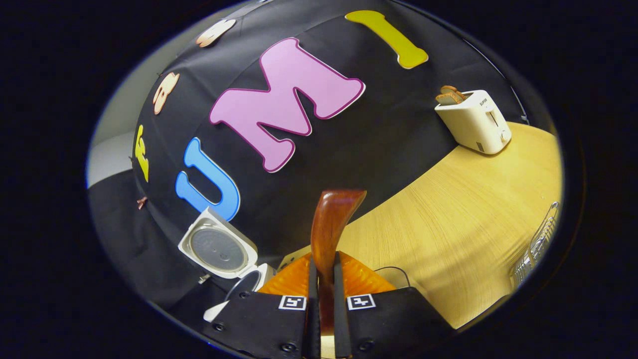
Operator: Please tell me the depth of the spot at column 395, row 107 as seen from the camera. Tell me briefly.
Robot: About 34 cm.
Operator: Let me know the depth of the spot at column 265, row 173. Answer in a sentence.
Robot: Its depth is about 43 cm.
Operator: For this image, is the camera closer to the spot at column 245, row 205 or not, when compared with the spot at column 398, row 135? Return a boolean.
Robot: False
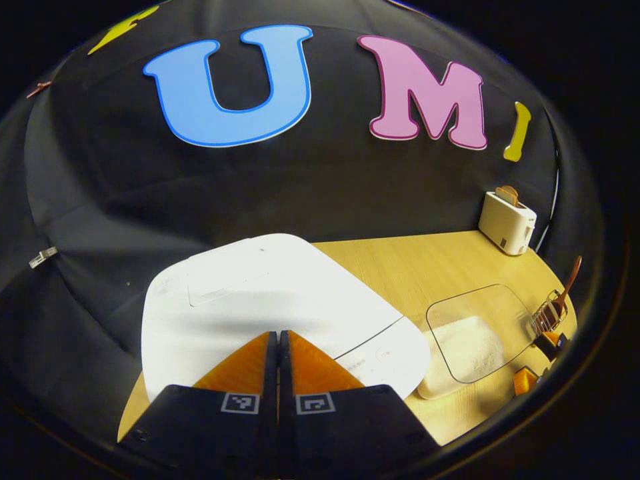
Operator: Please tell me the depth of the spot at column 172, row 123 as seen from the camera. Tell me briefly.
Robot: About 27 cm.
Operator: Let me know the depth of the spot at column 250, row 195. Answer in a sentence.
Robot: Its depth is about 44 cm.
